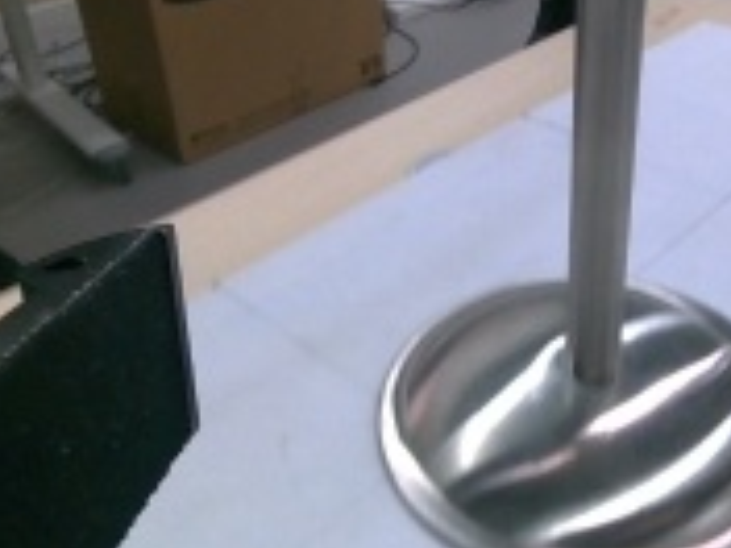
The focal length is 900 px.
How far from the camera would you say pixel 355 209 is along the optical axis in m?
0.439

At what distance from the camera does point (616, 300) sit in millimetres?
286

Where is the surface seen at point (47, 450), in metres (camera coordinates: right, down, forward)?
(-0.023, 0.013, 0.074)

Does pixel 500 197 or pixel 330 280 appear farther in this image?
pixel 500 197

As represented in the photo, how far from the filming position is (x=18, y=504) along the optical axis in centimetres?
7.1

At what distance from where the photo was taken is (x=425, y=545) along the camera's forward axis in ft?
0.930

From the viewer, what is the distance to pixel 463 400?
320mm

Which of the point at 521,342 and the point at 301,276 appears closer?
the point at 521,342

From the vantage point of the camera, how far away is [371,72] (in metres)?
2.035

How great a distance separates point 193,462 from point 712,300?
210 millimetres

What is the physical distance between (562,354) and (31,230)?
59.03 inches

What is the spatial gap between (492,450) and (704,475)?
0.070 m

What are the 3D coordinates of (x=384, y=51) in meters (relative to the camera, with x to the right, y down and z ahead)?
(0.047, -0.503, 2.039)

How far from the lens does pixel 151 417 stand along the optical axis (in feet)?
0.299

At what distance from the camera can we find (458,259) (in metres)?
0.399

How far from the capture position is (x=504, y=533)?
0.277 metres

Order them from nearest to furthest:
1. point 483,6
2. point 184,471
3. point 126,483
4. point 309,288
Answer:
point 126,483 → point 184,471 → point 309,288 → point 483,6

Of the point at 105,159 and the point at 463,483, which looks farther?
the point at 105,159

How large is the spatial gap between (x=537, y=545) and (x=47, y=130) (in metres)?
1.875

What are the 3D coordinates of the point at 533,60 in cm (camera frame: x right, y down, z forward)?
(11.6, -14.8, 60.7)

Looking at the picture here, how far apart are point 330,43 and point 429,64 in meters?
0.313

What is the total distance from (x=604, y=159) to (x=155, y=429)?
189 mm

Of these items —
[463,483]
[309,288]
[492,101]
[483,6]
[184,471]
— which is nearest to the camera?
[463,483]
